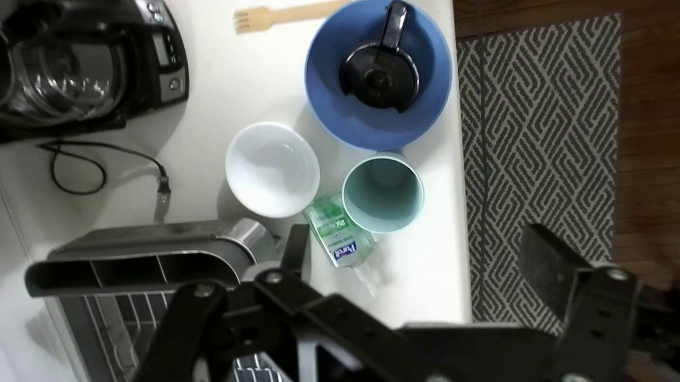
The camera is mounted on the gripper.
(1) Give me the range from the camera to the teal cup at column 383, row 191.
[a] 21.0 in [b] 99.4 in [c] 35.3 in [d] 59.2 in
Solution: a
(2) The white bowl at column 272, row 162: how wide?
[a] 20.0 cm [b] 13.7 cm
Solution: b
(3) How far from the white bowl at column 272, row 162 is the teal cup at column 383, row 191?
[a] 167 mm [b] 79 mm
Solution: a
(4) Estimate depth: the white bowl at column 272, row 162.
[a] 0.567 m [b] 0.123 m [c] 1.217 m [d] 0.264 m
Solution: a
